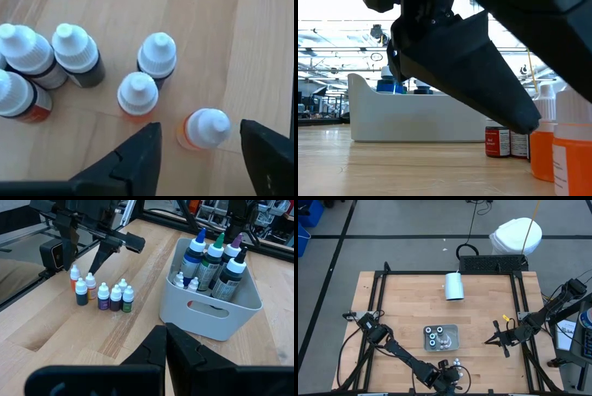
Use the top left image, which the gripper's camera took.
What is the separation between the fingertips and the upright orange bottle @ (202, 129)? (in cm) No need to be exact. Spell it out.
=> Two centimetres.
